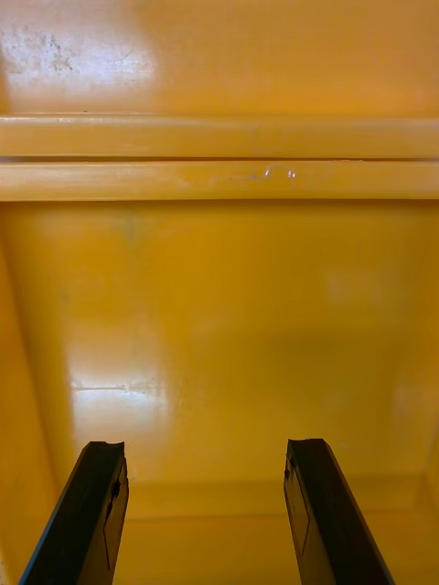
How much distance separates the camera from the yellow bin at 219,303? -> 232 mm.
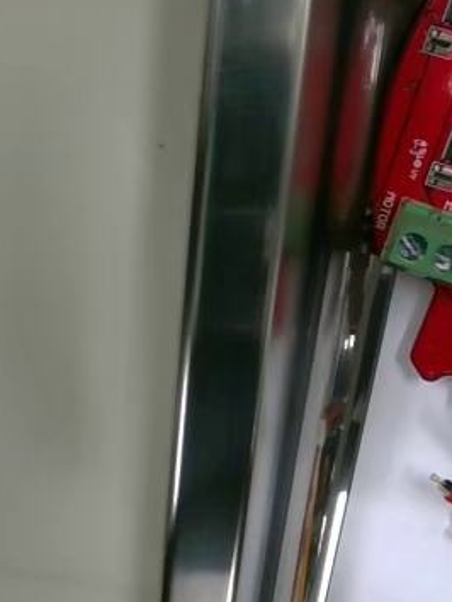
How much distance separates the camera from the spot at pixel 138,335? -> 119 mm.
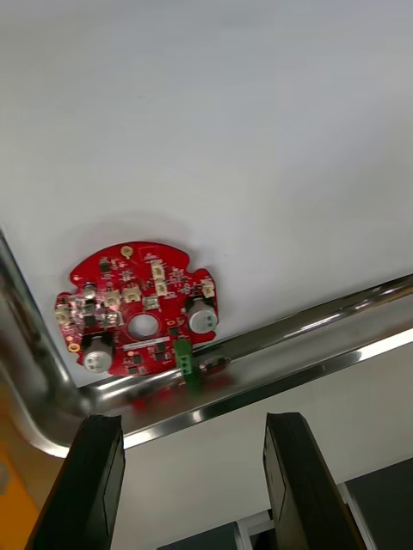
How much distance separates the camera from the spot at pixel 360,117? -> 194 mm.
